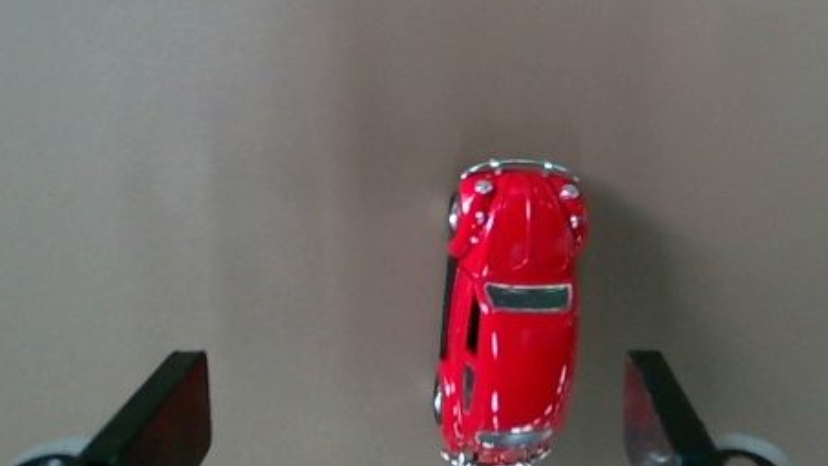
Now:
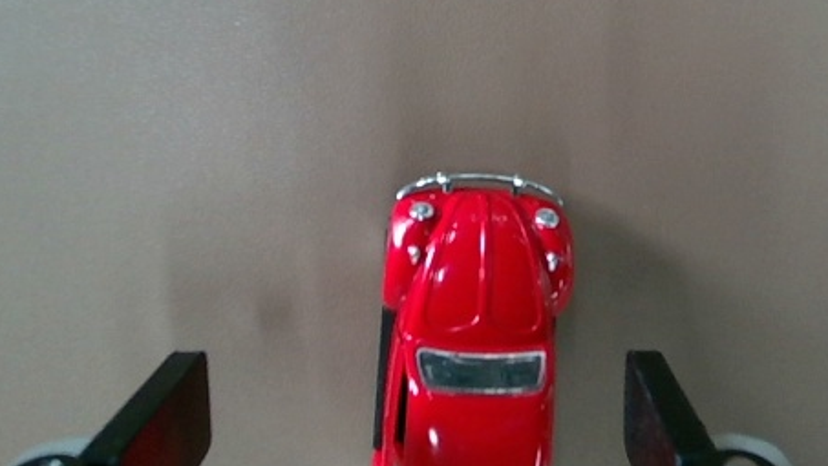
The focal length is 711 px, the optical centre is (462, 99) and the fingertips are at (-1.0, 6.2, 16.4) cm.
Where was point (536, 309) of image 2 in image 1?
[564, 255]
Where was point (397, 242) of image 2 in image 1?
[465, 209]
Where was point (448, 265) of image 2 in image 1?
[504, 224]
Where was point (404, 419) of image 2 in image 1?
[477, 330]
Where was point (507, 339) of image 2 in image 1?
[546, 275]
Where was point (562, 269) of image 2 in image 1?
[581, 227]
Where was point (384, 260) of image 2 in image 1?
[450, 222]
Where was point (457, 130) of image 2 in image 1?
[501, 127]
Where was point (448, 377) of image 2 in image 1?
[506, 301]
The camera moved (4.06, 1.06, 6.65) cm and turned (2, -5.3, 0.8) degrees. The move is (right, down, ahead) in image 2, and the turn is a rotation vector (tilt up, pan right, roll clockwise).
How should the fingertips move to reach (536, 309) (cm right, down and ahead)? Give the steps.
In image 1: (564, 255)
Lens distortion: small
Without the rotation = (564, 255) rotated by (-2, 5.3, -0.8) degrees = (636, 282)
Parallax in x = 636 - 536 = 100 px
Pixels from centre = 636 - 462 = 174 px
Depth = (focal length * move right - pixels from centre * move ahead) / parallax = (711 * 4.06 - 174 * 6.65) / 100 = (2886.66 - 1157.1) / 100 = 1729.56 / 100 = 17.3 cm
Right of the camera = (x - centre x) * depth / focal length = (536 - 462) * 17.3 / 711 = 1.8 cm
Down from the camera = (y - centre y) * depth / focal length = (309 - 99) * 17.3 / 711 = 5.1 cm
From the fingertips = (right, down, depth) - fingertips = (1.8, 5.1, 17.3) - (-1.0, 6.2, 16.4) = (2.8, -1.1, 0.9) cm
Between the fingers? maybe
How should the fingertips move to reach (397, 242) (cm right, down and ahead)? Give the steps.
In image 1: (465, 209)
Lens distortion: small
Without the rotation = (465, 209) rotated by (-2, 5.3, -0.8) degrees = (533, 235)
Parallax in x = 533 - 397 = 136 px
Pixels from centre = 533 - 462 = 71 px
Depth = (focal length * move right - pixels from centre * move ahead) / parallax = (711 * 4.06 - 71 * 6.65) / 136 = (2886.66 - 472.15) / 136 = 2414.51 / 136 = 17.8 cm
Right of the camera = (x - centre x) * depth / focal length = (397 - 462) * 17.8 / 711 = -1.6 cm
Down from the camera = (y - centre y) * depth / focal length = (242 - 99) * 17.8 / 711 = 3.6 cm
From the fingertips = (right, down, depth) - fingertips = (-1.6, 3.6, 17.8) - (-1.0, 6.2, 16.4) = (-0.6, -2.6, 1.4) cm
Between the fingers? no
